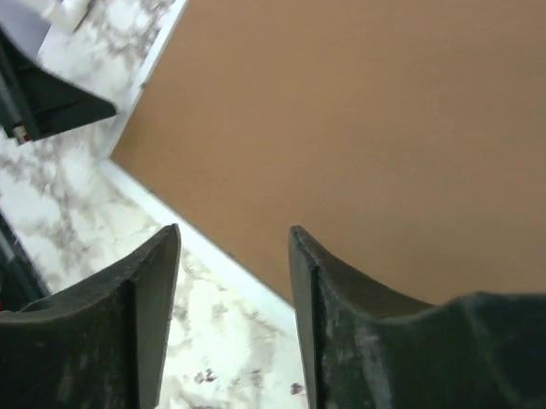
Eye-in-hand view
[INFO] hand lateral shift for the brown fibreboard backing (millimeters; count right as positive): +85
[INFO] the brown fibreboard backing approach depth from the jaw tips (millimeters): 138
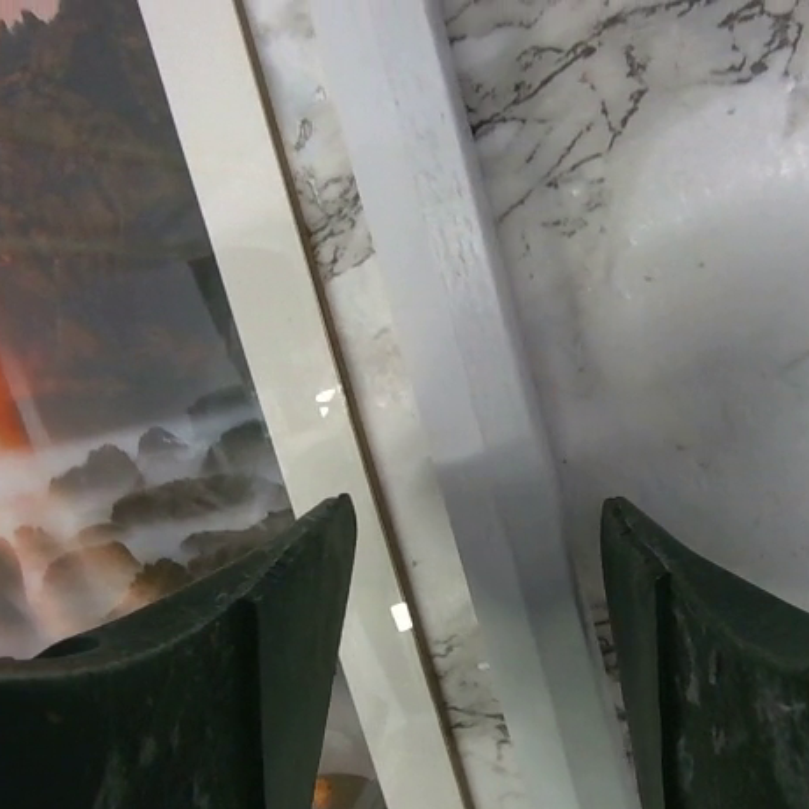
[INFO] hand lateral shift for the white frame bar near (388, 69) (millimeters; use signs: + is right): -17
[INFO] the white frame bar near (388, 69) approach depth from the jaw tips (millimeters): 67
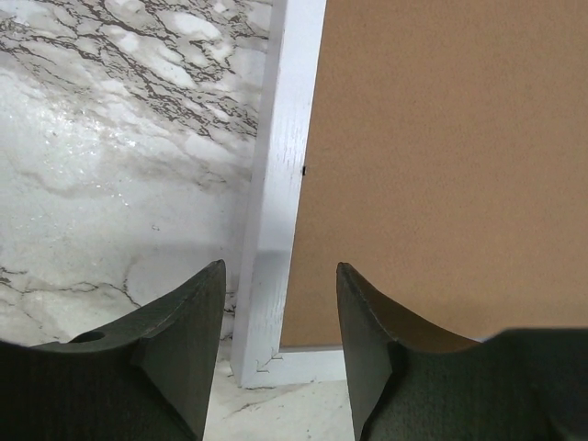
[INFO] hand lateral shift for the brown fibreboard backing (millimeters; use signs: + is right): +90
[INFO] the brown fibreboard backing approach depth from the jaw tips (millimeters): 67
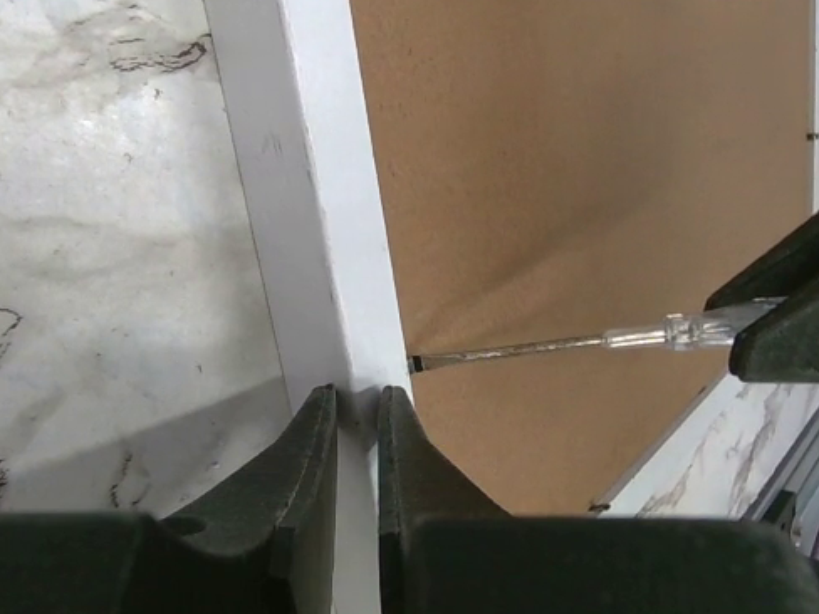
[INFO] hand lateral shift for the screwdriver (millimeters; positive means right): +87
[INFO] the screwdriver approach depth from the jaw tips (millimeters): 21
